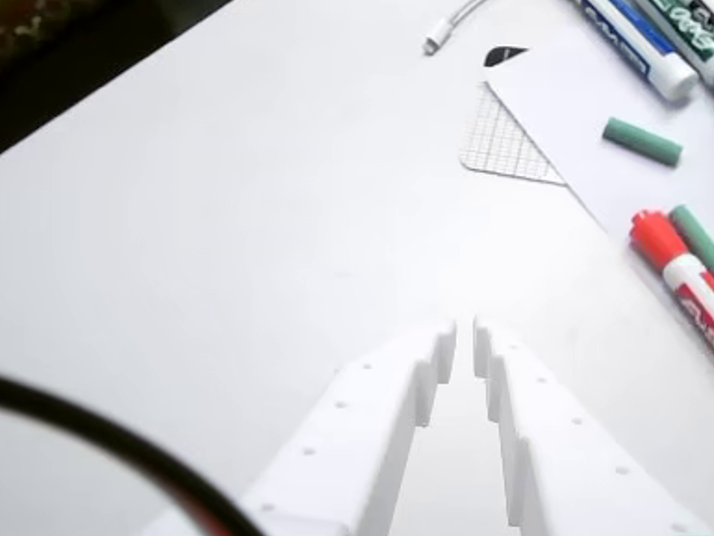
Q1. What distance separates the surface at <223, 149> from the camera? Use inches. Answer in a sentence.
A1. The range from the camera to the surface at <223, 149> is 14.6 inches.

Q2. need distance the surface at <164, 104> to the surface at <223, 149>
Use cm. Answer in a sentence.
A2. The surface at <164, 104> and the surface at <223, 149> are 5.5 centimetres apart.

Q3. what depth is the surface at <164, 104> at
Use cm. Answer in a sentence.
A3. The estimated depth of the surface at <164, 104> from the camera is 39.5 centimetres.

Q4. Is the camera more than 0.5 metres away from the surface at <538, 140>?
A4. Nope.

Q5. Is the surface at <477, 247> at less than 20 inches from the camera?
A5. Yep.

